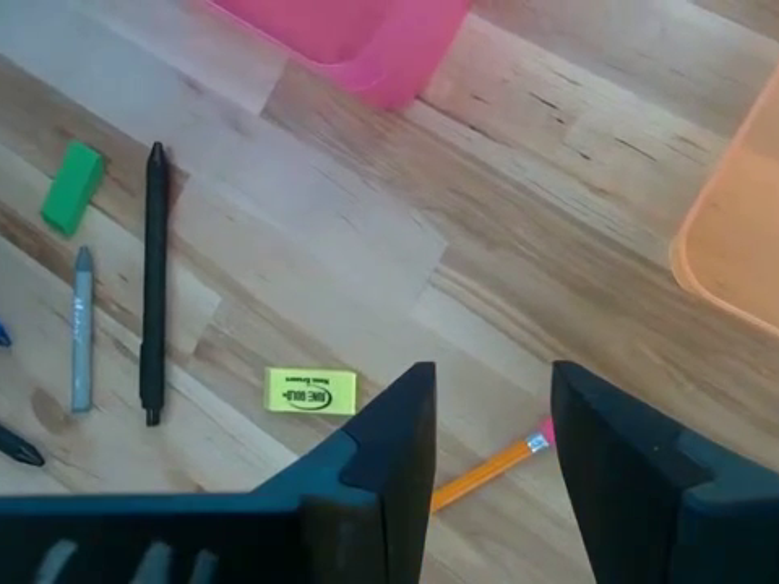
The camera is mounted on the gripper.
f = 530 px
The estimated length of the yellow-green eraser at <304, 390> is 4.5 centimetres.
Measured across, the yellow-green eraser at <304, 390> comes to 2.0 centimetres.
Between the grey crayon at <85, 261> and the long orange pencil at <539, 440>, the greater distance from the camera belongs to the grey crayon.
